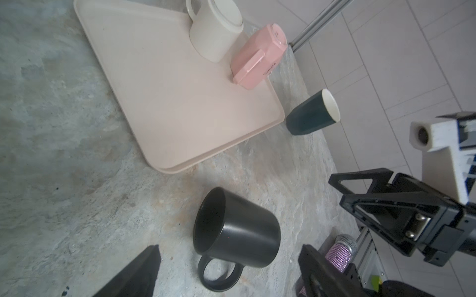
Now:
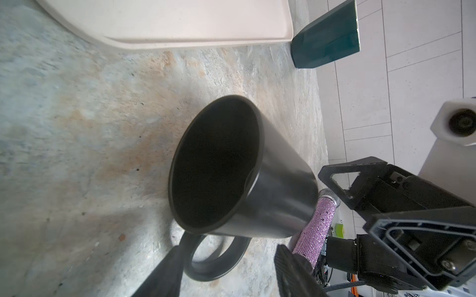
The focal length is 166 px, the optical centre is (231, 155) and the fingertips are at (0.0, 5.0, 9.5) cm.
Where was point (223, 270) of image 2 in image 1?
[225, 287]
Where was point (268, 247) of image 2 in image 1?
[269, 282]
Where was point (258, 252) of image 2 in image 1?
[260, 284]
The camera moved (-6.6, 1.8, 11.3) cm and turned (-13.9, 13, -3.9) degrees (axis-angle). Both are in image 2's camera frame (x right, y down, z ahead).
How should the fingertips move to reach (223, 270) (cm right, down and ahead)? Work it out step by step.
Same point in image 1: (225, 287)
Lens distortion: small
With the camera's turn undone = (225, 287) rotated by (13.9, -13, 3.9) degrees = (183, 233)
Parallax in x = 183 − 223 = -40 px
Pixels from centre = 183 − 231 = -48 px
Depth = (focal length × move right − pixels from centre × move ahead) / parallax = (166 × (-6.6) − (-48) × 11.3) / (-40) = (-1095.6 − (-542.4)) / (-40) = -553.2 / (-40) = 13.8 cm
Right of the camera ≈ -0.6 cm
Down from the camera ≈ 8.9 cm
From the fingertips = (right, down, depth) − fingertips = (-0.6, 8.9, 13.8) − (0.0, 5.0, 9.5) = (-0.6, 3.9, 4.3) cm
Is that point where the fingertips would close? no
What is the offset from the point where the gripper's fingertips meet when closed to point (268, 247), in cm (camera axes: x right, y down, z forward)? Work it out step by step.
Same point in image 1: (269, 282)
Lens distortion: small
With the camera's turn undone = (269, 282) rotated by (13.9, -13, 3.9) degrees = (222, 226)
Parallax in x = 222 − 268 = -46 px
Pixels from centre = 222 − 231 = -9 px
Depth = (focal length × move right − pixels from centre × move ahead) / parallax = (166 × (-6.6) − (-9) × 11.3) / (-46) = (-1095.6 − (-101.7)) / (-46) = -993.9 / (-46) = 21.6 cm
Right of the camera ≈ 4.8 cm
Down from the camera ≈ 11.1 cm
From the fingertips = (right, down, depth) − fingertips = (4.8, 11.1, 21.6) − (0.0, 5.0, 9.5) = (4.8, 6.1, 12.1) cm
Is that point where the fingertips would close? no
